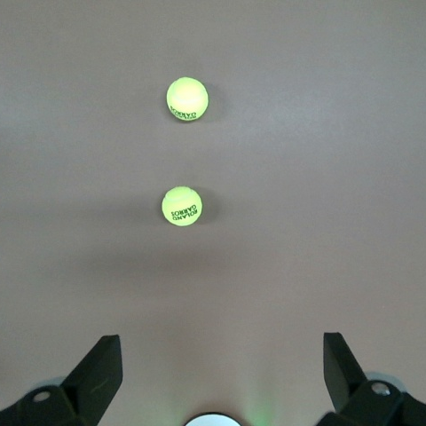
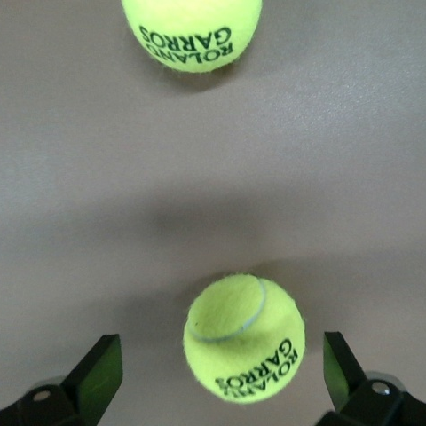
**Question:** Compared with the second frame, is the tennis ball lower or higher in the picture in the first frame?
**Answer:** Higher

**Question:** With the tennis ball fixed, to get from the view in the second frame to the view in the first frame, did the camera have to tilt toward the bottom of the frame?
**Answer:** Yes

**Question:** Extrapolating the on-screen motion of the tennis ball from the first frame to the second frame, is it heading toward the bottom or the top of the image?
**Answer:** The bottom

